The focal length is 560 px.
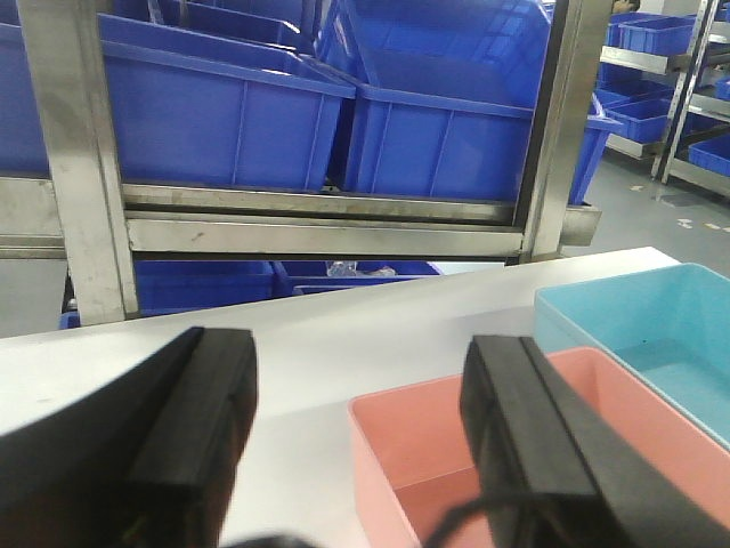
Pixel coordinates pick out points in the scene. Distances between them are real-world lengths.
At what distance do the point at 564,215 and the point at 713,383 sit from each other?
0.322m

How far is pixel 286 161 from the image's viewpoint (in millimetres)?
771

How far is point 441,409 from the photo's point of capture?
0.464m

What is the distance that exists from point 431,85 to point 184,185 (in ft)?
1.491

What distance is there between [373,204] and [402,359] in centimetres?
25.3

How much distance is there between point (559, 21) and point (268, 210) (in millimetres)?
454

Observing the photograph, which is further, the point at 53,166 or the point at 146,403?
the point at 53,166

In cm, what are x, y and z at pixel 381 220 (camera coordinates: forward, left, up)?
(82.5, -4.0, 4.1)

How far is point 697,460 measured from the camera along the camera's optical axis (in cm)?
42.0

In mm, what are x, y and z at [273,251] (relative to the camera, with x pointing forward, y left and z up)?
(738, 105, -3)

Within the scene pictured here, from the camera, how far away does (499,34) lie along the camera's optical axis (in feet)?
3.360

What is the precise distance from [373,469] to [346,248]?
0.424 metres

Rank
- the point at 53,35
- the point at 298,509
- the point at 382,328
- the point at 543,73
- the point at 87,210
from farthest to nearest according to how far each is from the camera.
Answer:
1. the point at 543,73
2. the point at 382,328
3. the point at 87,210
4. the point at 53,35
5. the point at 298,509

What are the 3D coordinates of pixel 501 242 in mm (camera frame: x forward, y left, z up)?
(891, -230, 10)

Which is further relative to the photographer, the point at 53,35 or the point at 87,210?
the point at 87,210

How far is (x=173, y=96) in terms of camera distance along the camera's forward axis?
67.3 centimetres

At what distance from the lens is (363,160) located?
2.663 feet

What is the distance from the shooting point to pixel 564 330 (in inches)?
21.79

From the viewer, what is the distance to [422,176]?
858 mm

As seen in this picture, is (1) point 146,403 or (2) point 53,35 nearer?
(1) point 146,403

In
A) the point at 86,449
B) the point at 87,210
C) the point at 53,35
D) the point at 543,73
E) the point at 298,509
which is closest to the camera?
the point at 86,449

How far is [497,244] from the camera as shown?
0.891 metres

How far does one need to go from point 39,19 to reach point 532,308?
65.5cm
